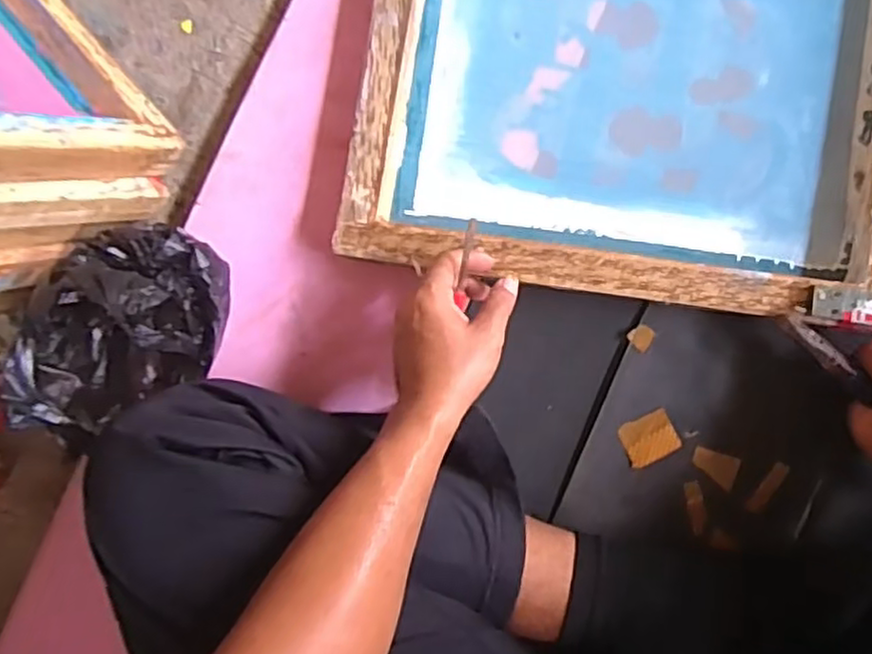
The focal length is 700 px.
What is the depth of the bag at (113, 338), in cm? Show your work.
Edge pixels: (11, 340), (221, 338)
Real size ≈ 18.3 cm
Size in the image = √((221 − 11)² + (340 − 338)²) = 210 px
Distance = focal length × real size / size in the image = 700 × 18.3 / 210 = 61.0 cm
